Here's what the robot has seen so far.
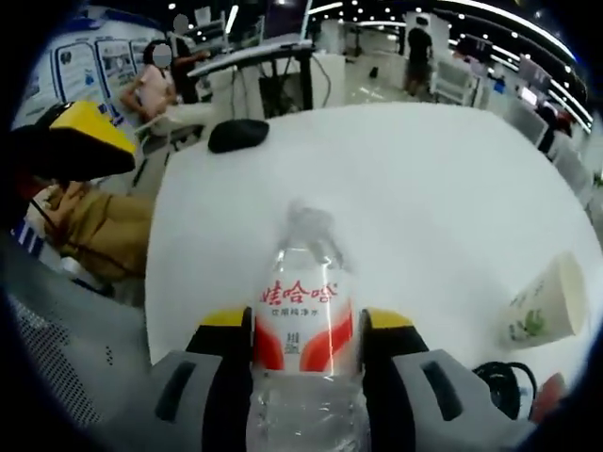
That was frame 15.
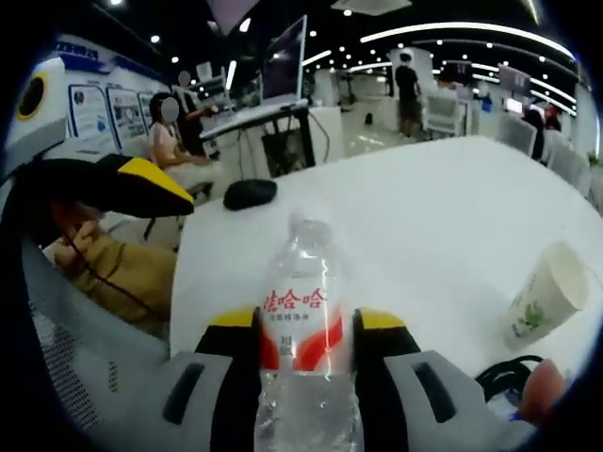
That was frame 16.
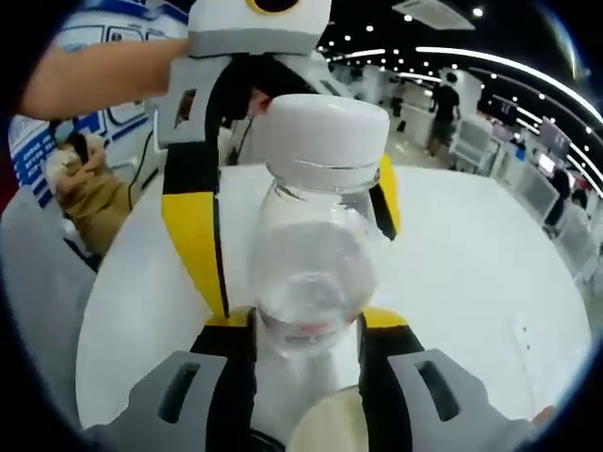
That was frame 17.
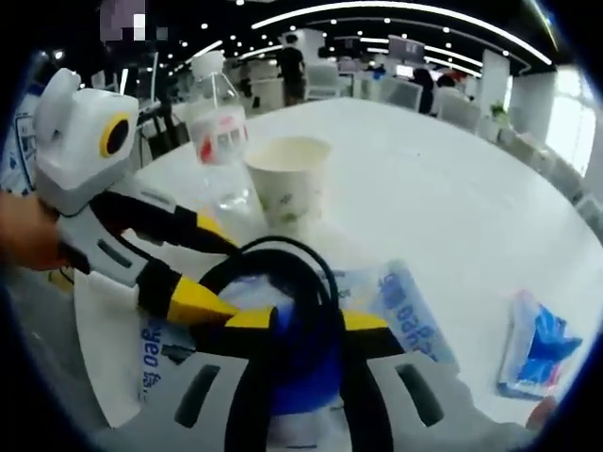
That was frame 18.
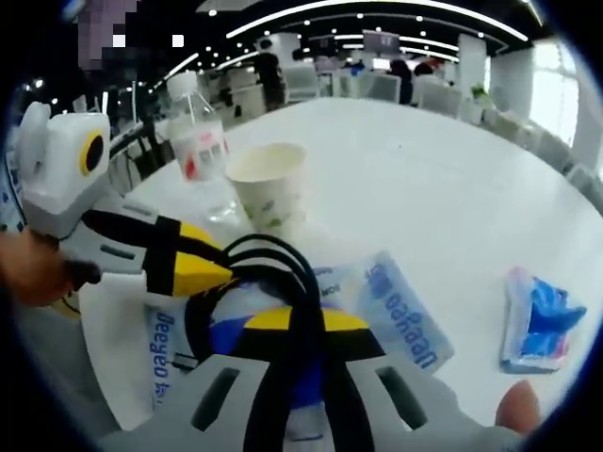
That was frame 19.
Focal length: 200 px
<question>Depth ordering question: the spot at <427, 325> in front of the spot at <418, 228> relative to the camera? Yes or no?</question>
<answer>Yes</answer>
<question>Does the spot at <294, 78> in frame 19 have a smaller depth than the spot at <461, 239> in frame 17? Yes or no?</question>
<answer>No</answer>
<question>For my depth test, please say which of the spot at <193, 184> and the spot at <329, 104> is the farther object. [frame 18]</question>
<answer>The spot at <329, 104></answer>
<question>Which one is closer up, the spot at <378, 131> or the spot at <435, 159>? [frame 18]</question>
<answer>The spot at <435, 159></answer>
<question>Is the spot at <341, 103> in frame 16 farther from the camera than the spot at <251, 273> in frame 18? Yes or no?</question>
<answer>Yes</answer>
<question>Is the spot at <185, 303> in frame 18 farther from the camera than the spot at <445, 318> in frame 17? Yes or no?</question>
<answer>No</answer>
